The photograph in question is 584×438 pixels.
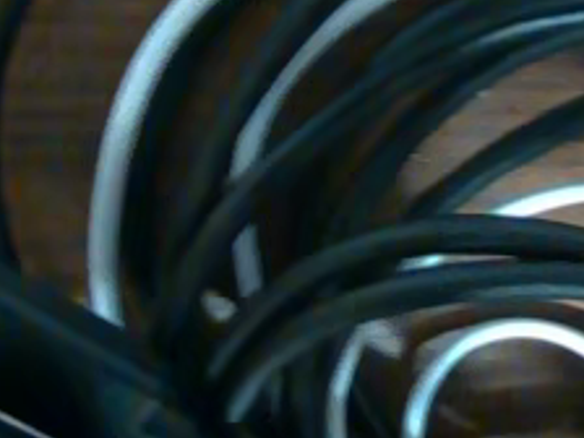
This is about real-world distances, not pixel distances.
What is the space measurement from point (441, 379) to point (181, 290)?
46mm

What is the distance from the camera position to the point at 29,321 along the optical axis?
92 mm

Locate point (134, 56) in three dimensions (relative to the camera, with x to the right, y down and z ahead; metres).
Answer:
(-0.019, -0.020, 0.112)

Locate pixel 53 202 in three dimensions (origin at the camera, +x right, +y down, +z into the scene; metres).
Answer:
(-0.030, -0.002, 0.117)

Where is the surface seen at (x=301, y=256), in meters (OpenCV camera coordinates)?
(0.002, 0.005, 0.114)

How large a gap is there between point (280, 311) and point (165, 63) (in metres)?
0.033

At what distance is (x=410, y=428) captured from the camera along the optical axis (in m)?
0.118

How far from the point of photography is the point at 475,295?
0.094 metres

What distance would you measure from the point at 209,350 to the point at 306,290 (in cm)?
1.6

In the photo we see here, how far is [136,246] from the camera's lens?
115mm

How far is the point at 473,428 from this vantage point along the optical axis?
13.0cm

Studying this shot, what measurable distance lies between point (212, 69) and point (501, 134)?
38 mm

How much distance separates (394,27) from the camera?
0.115m

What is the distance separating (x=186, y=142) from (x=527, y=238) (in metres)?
0.047

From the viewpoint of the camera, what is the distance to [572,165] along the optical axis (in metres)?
0.122

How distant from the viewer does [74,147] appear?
116mm

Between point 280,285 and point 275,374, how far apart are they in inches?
0.62

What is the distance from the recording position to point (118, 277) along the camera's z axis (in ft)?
0.371
